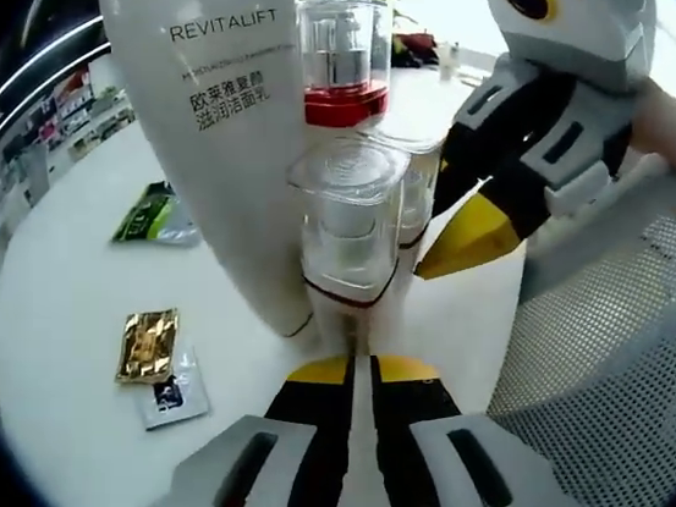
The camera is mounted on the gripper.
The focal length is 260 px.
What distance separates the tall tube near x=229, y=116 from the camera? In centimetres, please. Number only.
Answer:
5.1
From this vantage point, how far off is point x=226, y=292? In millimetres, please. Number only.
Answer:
179
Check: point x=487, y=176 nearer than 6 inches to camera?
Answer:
Yep.
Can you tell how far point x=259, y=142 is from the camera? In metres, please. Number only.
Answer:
0.062
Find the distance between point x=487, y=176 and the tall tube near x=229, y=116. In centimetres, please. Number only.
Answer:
12.4
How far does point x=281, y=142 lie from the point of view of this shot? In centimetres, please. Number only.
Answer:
6.8
